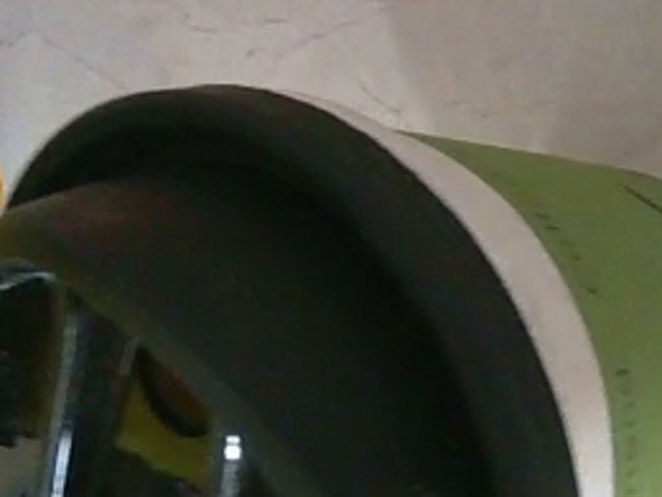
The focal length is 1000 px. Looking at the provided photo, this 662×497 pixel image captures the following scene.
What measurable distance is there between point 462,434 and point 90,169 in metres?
0.052

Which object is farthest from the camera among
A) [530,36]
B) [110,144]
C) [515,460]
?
[530,36]

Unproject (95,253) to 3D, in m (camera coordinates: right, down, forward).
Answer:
(-0.020, 0.001, 0.091)

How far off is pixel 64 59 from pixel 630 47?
0.183 metres

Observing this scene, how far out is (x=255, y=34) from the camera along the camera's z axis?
264mm

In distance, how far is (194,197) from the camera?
9.7 centimetres

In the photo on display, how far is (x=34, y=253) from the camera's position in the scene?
9.6cm

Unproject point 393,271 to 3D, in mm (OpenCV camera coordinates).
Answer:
(6, 2, 92)

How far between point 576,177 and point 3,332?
3.09 inches

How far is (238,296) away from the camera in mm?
88

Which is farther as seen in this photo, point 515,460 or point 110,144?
point 110,144

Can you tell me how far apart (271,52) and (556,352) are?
18.1cm

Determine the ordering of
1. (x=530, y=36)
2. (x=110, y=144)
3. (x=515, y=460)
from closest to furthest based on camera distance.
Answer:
(x=515, y=460)
(x=110, y=144)
(x=530, y=36)

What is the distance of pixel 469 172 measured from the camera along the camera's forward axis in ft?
0.361

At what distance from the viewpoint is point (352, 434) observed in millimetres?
83

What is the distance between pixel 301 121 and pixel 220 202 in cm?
1.1

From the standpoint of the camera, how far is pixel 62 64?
0.318 m

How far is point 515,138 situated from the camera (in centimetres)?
21.6

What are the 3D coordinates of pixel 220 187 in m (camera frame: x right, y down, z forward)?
(-0.010, -0.006, 0.099)

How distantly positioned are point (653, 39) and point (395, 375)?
0.429 feet

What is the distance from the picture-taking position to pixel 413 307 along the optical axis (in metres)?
0.091
